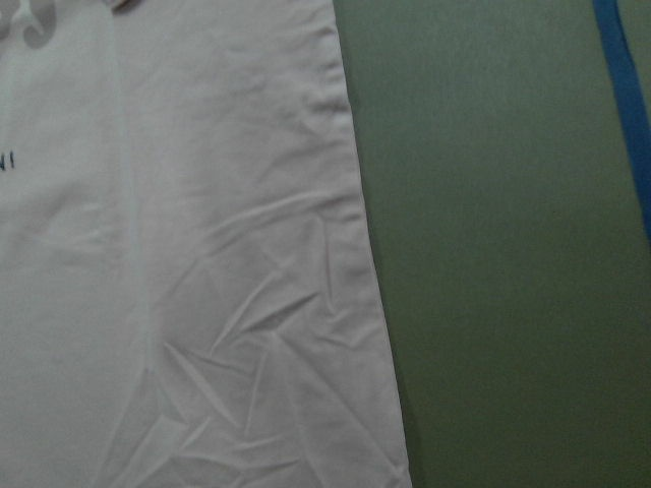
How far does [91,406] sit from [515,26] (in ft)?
0.820

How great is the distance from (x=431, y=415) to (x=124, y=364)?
0.456 ft

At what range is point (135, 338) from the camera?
0.217m

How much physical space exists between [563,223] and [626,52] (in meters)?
0.071

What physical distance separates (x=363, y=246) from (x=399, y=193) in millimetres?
27

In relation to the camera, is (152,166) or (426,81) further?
(152,166)

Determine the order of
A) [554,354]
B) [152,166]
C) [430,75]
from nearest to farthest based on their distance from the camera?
1. [554,354]
2. [430,75]
3. [152,166]

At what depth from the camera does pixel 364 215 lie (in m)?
0.198

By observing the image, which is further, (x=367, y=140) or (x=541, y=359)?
(x=367, y=140)

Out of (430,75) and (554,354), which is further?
(430,75)

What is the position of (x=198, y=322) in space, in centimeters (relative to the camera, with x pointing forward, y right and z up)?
(21.0, -5.7, -3.6)

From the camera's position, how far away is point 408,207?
19.4 centimetres

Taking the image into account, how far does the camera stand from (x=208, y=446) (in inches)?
8.03

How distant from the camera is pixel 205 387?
0.678 ft

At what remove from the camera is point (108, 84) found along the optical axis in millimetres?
234

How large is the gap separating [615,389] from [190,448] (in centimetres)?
17.2

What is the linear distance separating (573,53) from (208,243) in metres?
0.171

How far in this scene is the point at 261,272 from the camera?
20.6 cm

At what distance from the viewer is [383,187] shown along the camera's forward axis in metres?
0.197

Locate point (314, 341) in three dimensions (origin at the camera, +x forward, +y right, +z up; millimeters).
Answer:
(197, -5, -41)

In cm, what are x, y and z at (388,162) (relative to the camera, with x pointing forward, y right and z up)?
(19.8, 2.6, 3.4)

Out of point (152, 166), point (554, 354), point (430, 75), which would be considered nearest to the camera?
point (554, 354)

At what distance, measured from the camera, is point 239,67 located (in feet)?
0.716
